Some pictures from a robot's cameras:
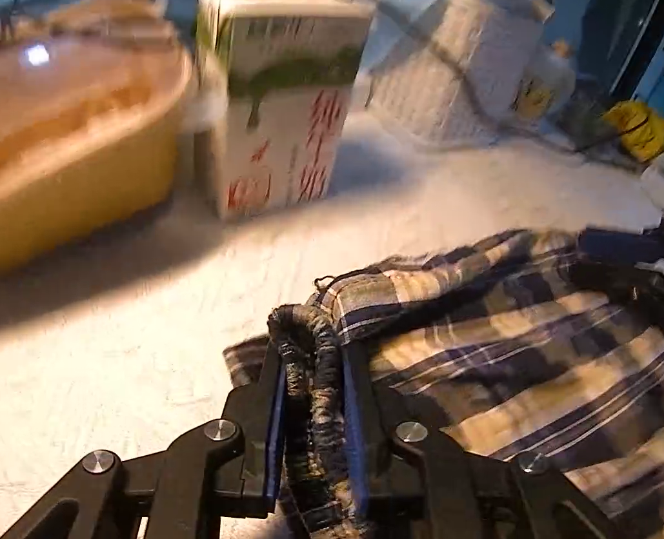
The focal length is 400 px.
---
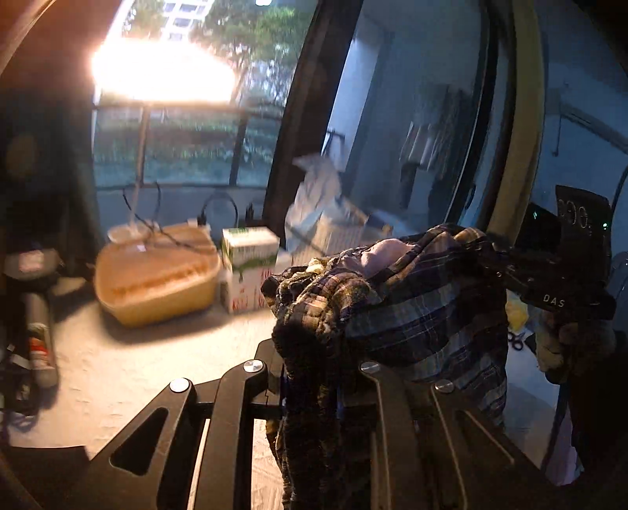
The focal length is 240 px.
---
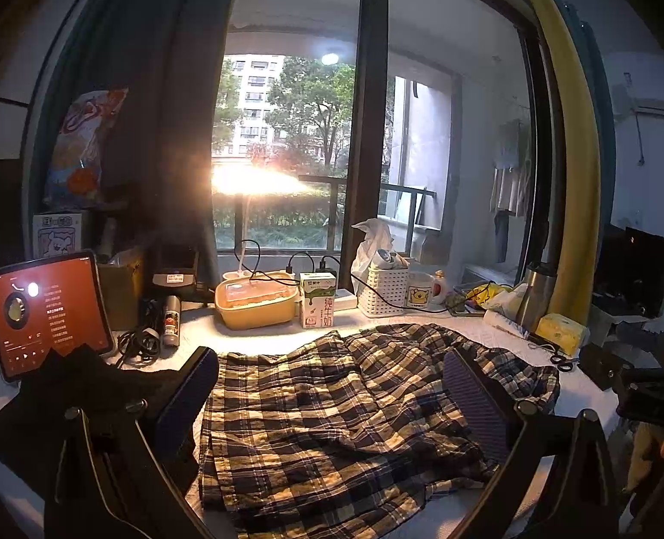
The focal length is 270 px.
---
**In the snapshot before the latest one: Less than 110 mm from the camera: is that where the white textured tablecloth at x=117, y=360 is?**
no

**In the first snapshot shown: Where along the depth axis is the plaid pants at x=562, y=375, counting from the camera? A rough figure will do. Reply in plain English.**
Maybe 155 mm.

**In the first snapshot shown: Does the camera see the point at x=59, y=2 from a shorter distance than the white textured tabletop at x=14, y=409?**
no

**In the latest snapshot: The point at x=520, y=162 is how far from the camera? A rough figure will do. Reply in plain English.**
Its depth is about 1380 mm.

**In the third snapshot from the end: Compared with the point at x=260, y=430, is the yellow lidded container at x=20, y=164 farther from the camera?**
yes

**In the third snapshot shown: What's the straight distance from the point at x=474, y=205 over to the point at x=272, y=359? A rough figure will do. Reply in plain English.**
It comes to 2255 mm.

